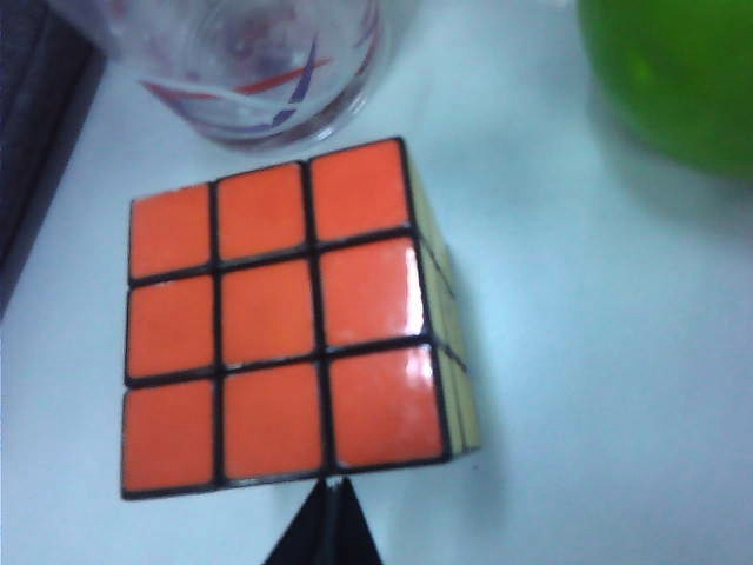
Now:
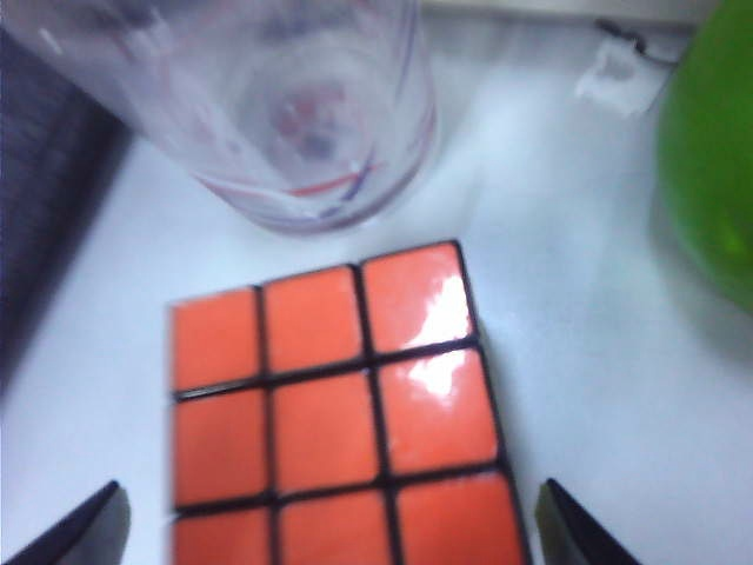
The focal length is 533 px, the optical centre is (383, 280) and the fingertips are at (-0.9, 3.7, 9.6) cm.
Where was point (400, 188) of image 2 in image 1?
[351, 94]
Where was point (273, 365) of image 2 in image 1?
[223, 254]
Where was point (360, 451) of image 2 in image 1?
[300, 329]
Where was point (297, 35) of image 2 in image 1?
out of view
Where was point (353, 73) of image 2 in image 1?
out of view
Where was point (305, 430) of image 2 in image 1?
[250, 312]
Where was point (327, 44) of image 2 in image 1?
out of view
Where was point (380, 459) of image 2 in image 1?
[317, 336]
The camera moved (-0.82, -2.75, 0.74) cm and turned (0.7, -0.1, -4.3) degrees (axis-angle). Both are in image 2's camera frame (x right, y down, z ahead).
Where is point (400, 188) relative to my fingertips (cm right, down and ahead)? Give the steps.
Same point in image 1: (351, 94)
Lens distortion: small
Corrected for the turn = (351, 94) rotated by (-0.7, 0.1, 4.3) degrees = (366, 99)
Disparity in y = 99 - 188 = -89 px
Pixels from centre = 99 - 280 = -181 px
Depth = (focal length × move down - pixels from centre × move ahead) / disparity = (533 × (-2.75) - (-181) × 0.74) / (-89) = (-1465.75 - (-133.94)) / (-89) = -1331.81 / (-89) = 15.0 cm
Right of the camera = (x - centre x) × depth / focal length = (400 - 383) × 15.0 / 533 = 0.5 cm
Down from the camera = (y - centre y) × depth / focal length = (188 - 280) × 15.0 / 533 = -2.6 cm
From the fingertips = (right, down, depth) - fingertips = (0.5, -2.6, 15.0) - (-0.9, 3.7, 9.6) = (1.4, -6.3, 5.4) cm
Would closing now pinch that exact spot? no
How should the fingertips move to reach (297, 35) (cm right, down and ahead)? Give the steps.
Same point in image 1: out of view, so can't triangulate
Depth by eye ≈ 9.8 cm
Right of the camera = (x - centre x) × depth / focal length = (297 - 383) × 9.8 / 533 = -1.6 cm
Down from the camera = (y - centre y) × depth / focal length = (35 - 280) × 9.8 / 533 = -4.5 cm
From the fingertips = (right, down, depth) - fingertips = (-1.6, -4.5, 9.8) - (-0.9, 3.7, 9.6) = (-0.7, -8.2, 0.2) cm
Would closing now pinch that exact spot? no
